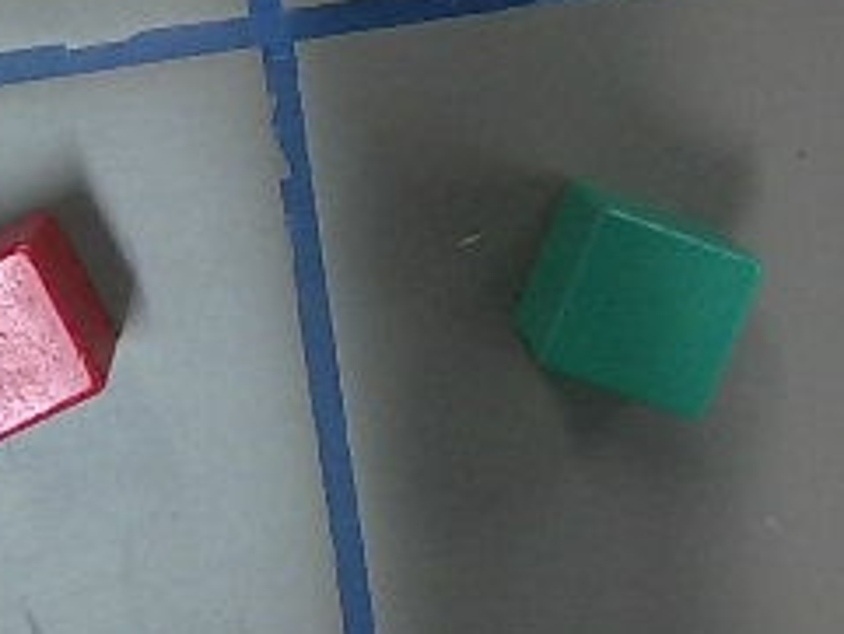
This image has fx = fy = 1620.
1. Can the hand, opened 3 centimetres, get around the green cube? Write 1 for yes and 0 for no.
0
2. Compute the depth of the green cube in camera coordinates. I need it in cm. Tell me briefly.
46.2 centimetres.
